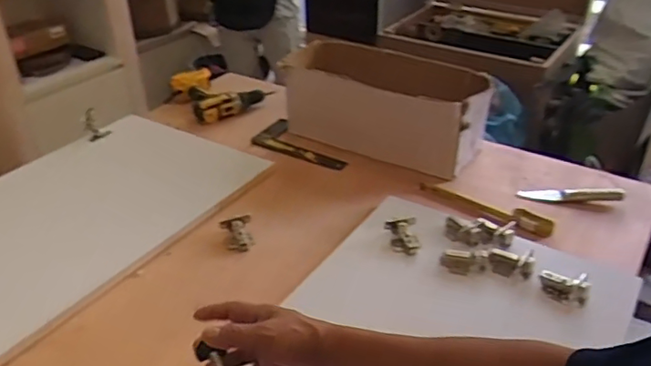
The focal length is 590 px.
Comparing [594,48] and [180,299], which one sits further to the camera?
[594,48]

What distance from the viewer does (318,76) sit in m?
1.285

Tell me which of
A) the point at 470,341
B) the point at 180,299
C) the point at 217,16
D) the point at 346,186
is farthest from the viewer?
the point at 217,16

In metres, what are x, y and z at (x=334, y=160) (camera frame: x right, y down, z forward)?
(0.020, -0.051, 1.326)

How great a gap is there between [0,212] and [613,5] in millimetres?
2376

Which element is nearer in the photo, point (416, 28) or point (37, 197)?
point (37, 197)

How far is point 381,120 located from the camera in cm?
129.3

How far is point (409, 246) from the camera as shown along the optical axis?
103.7 cm

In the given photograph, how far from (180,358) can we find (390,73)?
0.741 metres

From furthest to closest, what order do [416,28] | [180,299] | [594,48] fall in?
[416,28] > [594,48] > [180,299]

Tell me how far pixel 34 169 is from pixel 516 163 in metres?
1.045

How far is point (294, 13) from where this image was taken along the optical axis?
2259 millimetres

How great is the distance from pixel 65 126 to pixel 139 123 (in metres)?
0.591

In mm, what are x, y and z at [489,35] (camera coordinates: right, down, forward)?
(778, -704, 2780)

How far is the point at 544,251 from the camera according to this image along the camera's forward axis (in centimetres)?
100.7

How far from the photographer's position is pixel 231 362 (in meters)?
0.638

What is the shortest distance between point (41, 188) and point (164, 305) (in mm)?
495

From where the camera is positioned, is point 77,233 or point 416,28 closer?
point 77,233

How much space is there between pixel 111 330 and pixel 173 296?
0.359ft

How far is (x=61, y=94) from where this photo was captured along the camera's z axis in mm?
1826

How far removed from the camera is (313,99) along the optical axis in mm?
1343

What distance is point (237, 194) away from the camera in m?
1.142

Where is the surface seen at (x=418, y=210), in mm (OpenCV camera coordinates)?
(175, 53, 1105)
